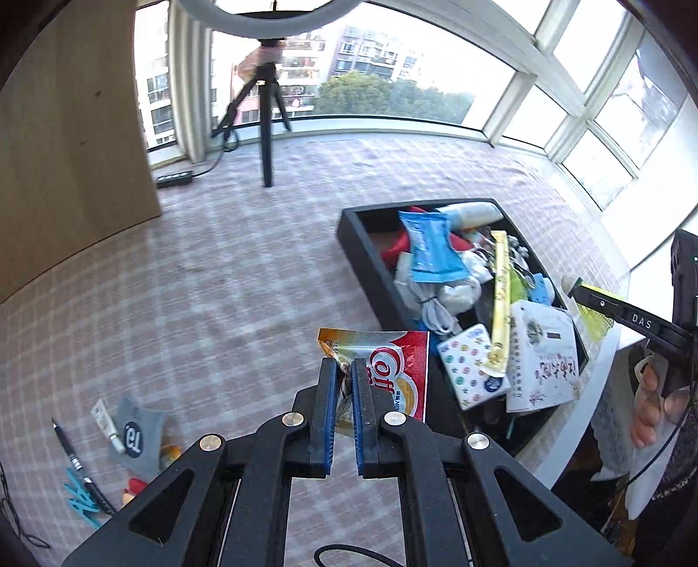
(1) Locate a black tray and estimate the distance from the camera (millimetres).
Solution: (362, 257), 298 millimeters
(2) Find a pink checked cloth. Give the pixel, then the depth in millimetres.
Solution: (227, 279), 282 millimeters
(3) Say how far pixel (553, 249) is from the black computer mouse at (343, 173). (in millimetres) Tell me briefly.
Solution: I don't see any black computer mouse in this image.
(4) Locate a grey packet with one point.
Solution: (138, 441)
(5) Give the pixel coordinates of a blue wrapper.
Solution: (430, 249)
